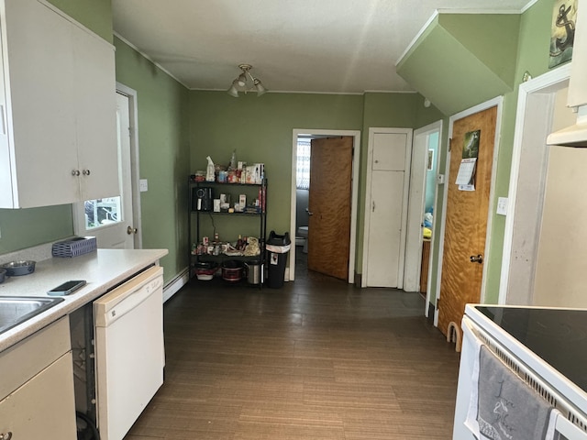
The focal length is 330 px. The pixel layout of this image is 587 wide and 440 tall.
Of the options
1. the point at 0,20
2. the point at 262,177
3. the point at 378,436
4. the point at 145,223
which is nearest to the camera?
the point at 0,20

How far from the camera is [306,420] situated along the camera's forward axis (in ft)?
6.33

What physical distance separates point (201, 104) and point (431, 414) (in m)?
4.05

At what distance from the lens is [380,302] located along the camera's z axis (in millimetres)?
3805

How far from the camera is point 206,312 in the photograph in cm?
339

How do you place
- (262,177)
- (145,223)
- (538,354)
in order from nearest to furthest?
(538,354) < (145,223) < (262,177)

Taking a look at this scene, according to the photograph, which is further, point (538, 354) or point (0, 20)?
point (0, 20)

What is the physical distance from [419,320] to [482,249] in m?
1.23

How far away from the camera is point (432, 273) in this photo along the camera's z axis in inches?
133

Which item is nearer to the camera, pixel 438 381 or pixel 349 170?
pixel 438 381

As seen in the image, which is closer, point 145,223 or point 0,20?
point 0,20

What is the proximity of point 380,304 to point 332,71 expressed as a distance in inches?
102

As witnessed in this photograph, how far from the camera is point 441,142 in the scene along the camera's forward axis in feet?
10.6

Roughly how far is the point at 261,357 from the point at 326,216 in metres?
2.52

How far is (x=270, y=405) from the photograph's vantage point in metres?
2.04

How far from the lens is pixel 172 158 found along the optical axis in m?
3.79

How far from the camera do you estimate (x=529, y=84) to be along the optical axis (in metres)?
1.99

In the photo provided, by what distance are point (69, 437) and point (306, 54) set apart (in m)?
3.00

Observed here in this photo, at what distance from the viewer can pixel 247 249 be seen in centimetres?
416

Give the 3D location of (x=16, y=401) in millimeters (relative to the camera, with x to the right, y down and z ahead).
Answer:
(-893, 583, 1052)

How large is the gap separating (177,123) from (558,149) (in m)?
3.64

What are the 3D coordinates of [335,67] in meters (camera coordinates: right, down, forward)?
(0.41, -1.50, 3.20)

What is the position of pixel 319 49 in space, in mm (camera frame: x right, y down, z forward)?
(221, -1448, 2766)
